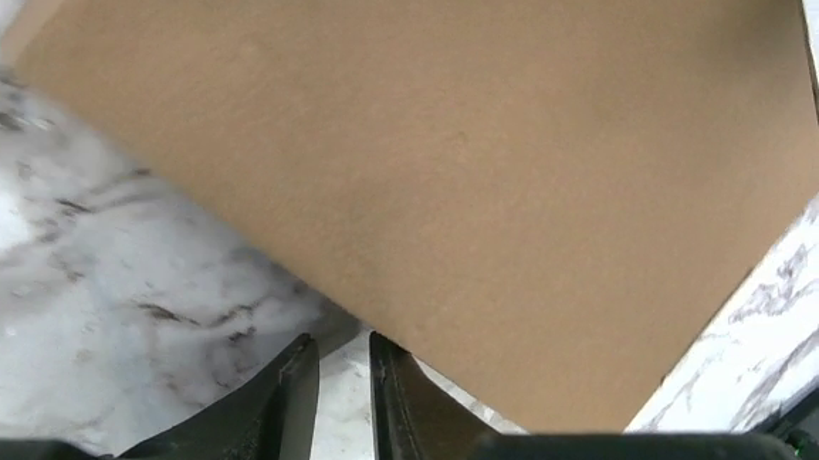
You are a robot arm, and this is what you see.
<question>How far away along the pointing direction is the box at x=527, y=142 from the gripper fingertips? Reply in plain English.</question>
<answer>Only counting the approach direction, the box is forward of the fingertip plane by 2.4 centimetres.</answer>
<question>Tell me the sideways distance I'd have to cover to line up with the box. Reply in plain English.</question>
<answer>To line the gripper up with the box, it needs to move 4.4 centimetres right.</answer>
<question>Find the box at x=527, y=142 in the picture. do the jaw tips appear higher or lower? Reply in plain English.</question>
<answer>In the picture, the jaw tips appear lower than the box at x=527, y=142.</answer>
